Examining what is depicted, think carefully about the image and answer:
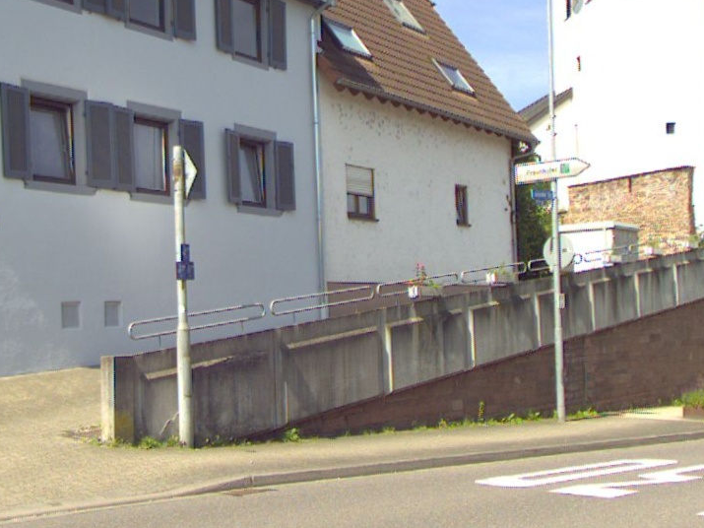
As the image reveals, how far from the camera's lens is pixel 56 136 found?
15254 millimetres

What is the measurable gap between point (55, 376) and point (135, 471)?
5107mm

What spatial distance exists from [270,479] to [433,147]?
17.5 metres

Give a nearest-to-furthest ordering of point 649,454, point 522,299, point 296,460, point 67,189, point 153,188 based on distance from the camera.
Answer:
point 296,460
point 649,454
point 67,189
point 153,188
point 522,299

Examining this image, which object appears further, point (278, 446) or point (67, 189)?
point (67, 189)

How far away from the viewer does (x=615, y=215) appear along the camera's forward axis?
41.4m

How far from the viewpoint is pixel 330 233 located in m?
21.3

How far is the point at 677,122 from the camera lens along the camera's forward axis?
5862 centimetres

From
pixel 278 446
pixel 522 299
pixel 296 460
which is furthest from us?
pixel 522 299

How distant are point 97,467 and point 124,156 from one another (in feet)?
26.3

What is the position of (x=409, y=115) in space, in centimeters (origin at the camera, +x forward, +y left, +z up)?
(2475, -131, 349)

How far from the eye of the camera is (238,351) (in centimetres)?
1209

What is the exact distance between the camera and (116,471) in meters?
8.91

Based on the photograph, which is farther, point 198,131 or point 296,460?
point 198,131

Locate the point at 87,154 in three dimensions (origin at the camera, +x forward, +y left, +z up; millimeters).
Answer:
(15341, 4281, 1735)

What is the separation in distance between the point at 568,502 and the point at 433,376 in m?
7.93

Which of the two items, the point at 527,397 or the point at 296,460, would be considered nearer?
the point at 296,460

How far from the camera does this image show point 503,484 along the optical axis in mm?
9647

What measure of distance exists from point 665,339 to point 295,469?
17554 mm

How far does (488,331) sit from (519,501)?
9.27 m

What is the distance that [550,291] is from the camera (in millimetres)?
18685

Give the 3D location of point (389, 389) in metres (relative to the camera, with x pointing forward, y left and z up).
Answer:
(15.17, -0.52, -1.86)

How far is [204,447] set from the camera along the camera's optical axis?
10.3m
